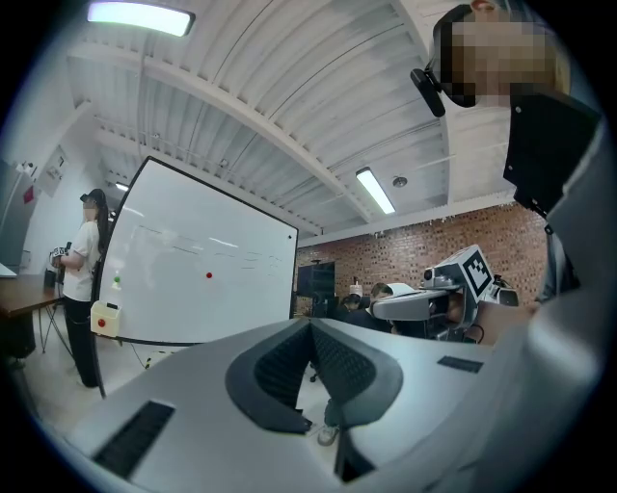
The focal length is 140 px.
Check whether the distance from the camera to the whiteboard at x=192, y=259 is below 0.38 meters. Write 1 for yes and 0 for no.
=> 0
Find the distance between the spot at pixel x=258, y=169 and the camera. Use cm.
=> 241.7 centimeters
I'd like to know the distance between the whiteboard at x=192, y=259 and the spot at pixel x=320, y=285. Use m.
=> 2.610 meters
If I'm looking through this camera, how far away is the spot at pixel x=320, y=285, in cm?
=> 300.7 centimeters
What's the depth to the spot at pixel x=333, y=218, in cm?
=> 408.6 centimeters
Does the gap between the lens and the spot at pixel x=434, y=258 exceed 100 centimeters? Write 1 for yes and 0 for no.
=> 1
